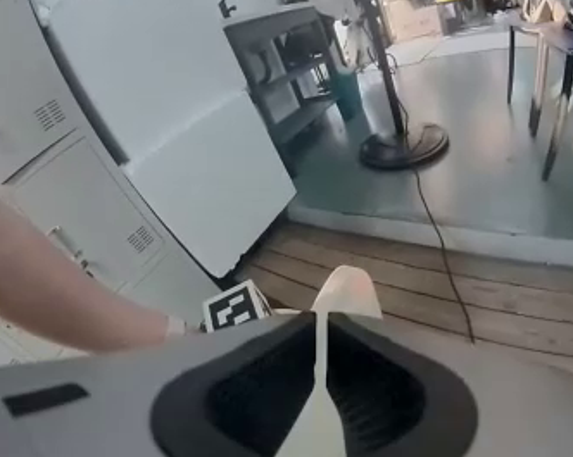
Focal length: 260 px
Camera distance of pixel (442, 264)? Tell me briefly.

Looks like 27.5 inches.

Depth order question: does pixel (454, 178) come after pixel (314, 171) going away from the camera?

No.

Estimate the camera's range to pixel (363, 64). Tell me briefly.

Estimated at 82.5 inches.

pixel (359, 207) or pixel (501, 318) nearer to camera
Tell me briefly.

The nearer one is pixel (501, 318).

Tell me the distance from the viewpoint to pixel (515, 228). Tell me briefly.

Roughly 21.5 inches from the viewpoint.

Checking: how far is pixel (314, 171) from pixel (501, 318)? Tell me briefly.

About 38.4 inches apart.

